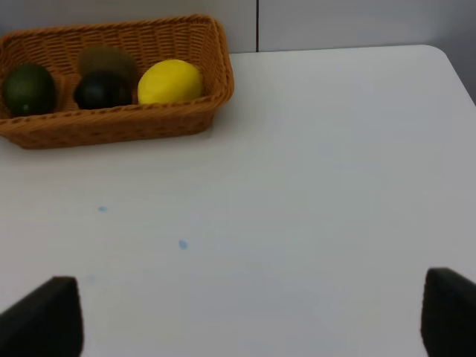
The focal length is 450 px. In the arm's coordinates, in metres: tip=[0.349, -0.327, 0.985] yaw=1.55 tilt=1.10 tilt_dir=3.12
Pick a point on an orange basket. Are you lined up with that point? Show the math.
Orange basket: at (111, 126)
Where the gripper would land if lowered vertically: below the picture
Offset right in the picture ~ -0.147 m
Offset up in the picture ~ 0.324 m
Picture right, in the arm's axes = (cos(yaw), sin(yaw)) = (cos(1.55), sin(1.55)) = (0.021, 1.000)
Picture up, in the arm's axes = (-sin(yaw), cos(yaw)) = (-1.000, 0.021)
Move = offset right * picture right + offset up * picture up = -0.147 * (0.021, 1.000) + 0.324 * (-1.000, 0.021) = (-0.327, -0.140) m
Goal = tip + move = (0.349, -0.327) + (-0.327, -0.140) = (0.022, -0.467) m
Length of the move = sqrt((-0.327)**2 + (-0.140)**2) = 0.356 m
Lined up (within 0.02 m)? 0.356 >= 0.02, so no
